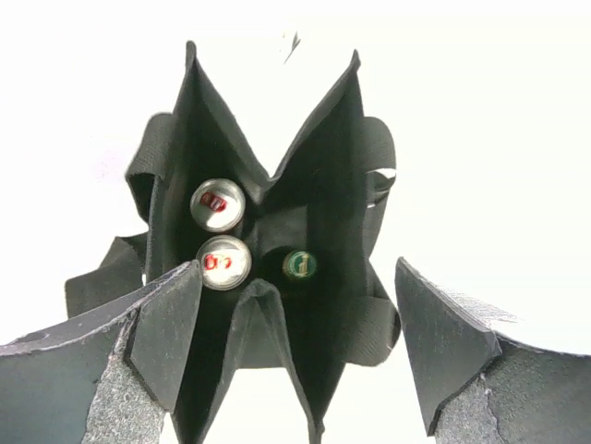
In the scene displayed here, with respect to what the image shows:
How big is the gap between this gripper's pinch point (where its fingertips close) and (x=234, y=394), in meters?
0.361

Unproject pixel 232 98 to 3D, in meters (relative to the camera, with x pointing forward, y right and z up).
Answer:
(0.534, -0.101, 0.184)

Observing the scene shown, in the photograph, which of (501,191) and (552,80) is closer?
(552,80)

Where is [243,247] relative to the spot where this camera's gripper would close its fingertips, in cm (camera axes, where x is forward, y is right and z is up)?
(20.5, -5.4, -0.5)

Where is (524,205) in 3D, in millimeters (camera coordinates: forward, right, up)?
(571, 356, 28)

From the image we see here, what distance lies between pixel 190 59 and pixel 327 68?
0.382 m

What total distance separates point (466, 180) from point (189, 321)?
538 millimetres

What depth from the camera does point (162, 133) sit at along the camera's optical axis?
9.21 inches

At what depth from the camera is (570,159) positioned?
1.760ft

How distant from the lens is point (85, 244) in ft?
1.472

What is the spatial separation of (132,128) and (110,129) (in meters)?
0.029

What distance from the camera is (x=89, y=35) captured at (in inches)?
20.43

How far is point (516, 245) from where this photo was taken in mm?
554

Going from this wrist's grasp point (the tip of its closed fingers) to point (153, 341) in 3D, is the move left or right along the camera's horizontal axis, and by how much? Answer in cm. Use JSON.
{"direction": "left", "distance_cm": 4.0}

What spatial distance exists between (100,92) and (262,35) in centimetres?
25.3

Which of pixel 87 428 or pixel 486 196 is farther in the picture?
pixel 486 196

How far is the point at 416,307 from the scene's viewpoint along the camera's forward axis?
120mm

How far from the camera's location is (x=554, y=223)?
22.59 inches

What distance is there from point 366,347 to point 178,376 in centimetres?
13.7

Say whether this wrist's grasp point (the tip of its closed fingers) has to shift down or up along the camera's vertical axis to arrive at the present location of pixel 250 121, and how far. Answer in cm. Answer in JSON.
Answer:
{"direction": "up", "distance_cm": 16.8}

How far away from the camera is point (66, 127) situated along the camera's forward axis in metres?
0.482

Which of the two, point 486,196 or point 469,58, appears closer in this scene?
point 469,58

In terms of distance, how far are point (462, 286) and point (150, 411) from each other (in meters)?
0.508

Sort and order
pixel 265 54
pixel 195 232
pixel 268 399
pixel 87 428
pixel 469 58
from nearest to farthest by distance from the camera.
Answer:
1. pixel 87 428
2. pixel 195 232
3. pixel 268 399
4. pixel 469 58
5. pixel 265 54

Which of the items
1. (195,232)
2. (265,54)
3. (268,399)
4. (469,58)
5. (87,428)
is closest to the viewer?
(87,428)

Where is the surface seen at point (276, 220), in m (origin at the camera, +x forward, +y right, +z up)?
(0.419, -0.028, 0.003)

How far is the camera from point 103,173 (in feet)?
1.560
